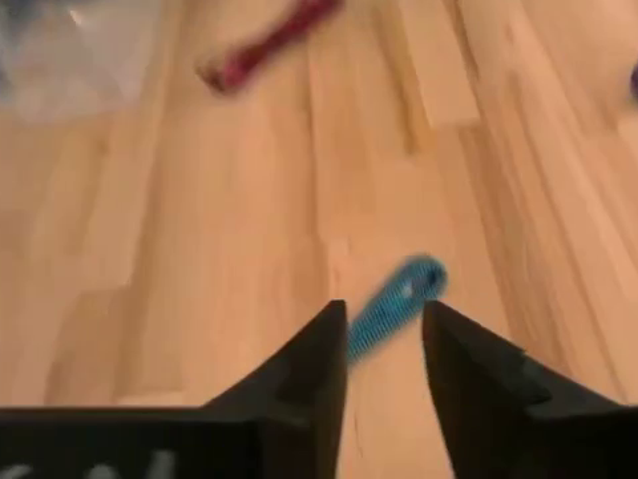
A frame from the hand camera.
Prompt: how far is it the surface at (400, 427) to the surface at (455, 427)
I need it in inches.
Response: about 6.8 inches

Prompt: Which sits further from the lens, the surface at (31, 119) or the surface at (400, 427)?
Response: the surface at (31, 119)

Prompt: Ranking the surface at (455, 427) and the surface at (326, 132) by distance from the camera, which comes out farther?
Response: the surface at (326, 132)

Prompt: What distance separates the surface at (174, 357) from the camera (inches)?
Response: about 11.2 inches

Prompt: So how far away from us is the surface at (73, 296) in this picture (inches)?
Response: about 12.7 inches

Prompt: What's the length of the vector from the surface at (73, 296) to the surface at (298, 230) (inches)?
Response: about 6.7 inches

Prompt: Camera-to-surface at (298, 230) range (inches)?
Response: about 12.4 inches

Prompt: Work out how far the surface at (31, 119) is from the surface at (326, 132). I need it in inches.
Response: about 11.7 inches

